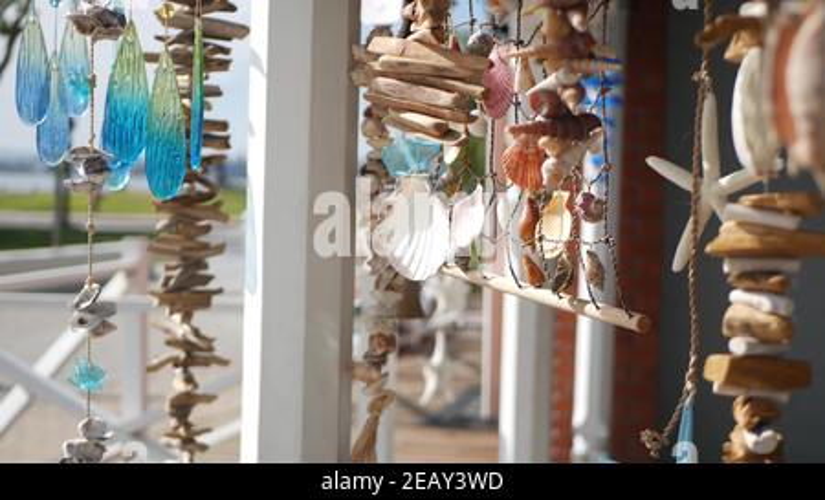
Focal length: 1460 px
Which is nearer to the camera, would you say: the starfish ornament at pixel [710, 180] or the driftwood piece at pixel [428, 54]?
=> the starfish ornament
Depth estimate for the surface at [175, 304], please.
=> approximately 1.460 m
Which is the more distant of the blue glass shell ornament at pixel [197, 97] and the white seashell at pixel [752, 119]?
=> the blue glass shell ornament
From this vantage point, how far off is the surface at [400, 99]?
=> approximately 1.144 m
